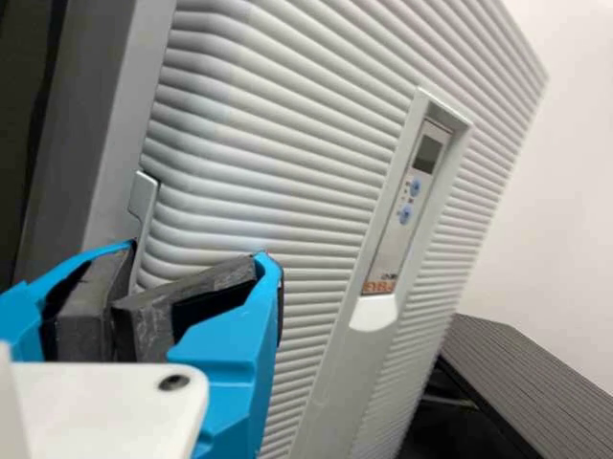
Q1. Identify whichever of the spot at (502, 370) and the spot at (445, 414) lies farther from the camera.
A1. The spot at (445, 414).

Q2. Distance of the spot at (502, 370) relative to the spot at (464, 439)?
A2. 146 mm.

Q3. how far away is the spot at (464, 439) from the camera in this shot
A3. 544 mm.

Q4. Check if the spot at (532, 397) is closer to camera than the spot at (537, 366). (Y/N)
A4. Y.

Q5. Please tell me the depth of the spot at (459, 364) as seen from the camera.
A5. 439 mm.

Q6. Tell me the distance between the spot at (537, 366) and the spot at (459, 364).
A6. 124 mm.

